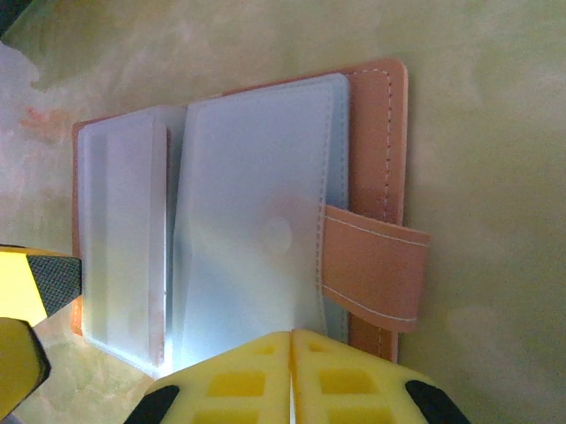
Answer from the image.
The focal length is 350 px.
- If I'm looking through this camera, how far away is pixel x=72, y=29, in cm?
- ~18.3 cm
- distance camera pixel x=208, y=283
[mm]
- ~102 mm
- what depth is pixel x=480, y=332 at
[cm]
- ~7.4 cm
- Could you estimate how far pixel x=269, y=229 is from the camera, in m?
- ~0.088 m
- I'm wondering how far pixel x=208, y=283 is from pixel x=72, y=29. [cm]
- ~17.1 cm
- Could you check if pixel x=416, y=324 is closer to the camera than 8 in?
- Yes
